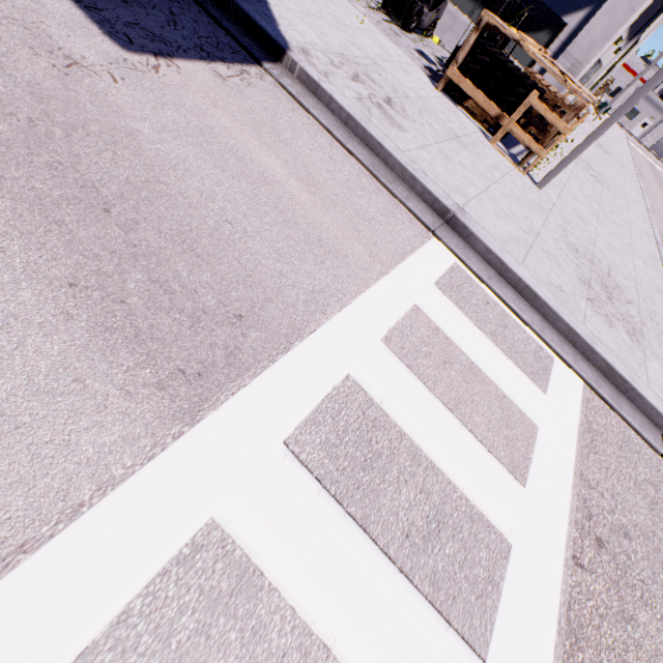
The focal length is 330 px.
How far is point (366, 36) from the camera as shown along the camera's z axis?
783cm

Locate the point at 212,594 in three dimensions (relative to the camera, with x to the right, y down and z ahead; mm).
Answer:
(-599, 1327, 1675)

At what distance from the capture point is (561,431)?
12.3ft

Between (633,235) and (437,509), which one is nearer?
(437,509)

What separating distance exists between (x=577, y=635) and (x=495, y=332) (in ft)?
9.34

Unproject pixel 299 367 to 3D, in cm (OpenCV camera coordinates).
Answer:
(-25, 28, 260)

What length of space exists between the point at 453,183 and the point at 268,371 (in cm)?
472

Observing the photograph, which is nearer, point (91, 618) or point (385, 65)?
point (91, 618)

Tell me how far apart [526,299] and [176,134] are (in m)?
4.91

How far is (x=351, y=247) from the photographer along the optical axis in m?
3.73

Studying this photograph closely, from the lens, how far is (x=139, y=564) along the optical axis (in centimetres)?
161

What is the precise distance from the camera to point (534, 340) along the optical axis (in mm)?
4523

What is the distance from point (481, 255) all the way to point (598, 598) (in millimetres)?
3974

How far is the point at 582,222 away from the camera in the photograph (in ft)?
26.6

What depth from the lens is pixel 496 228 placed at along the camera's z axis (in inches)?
208

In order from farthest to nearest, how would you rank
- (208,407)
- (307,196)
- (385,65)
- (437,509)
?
(385,65)
(307,196)
(437,509)
(208,407)

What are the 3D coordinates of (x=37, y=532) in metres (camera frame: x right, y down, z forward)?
(-1.34, 0.92, 1.51)

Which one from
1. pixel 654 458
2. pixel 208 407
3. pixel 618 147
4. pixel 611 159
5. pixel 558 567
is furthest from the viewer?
pixel 618 147

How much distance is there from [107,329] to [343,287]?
2.01 m

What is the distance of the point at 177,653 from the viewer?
151 centimetres

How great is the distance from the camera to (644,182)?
23531 millimetres

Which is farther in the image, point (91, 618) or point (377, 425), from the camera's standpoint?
point (377, 425)

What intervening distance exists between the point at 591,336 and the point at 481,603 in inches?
159
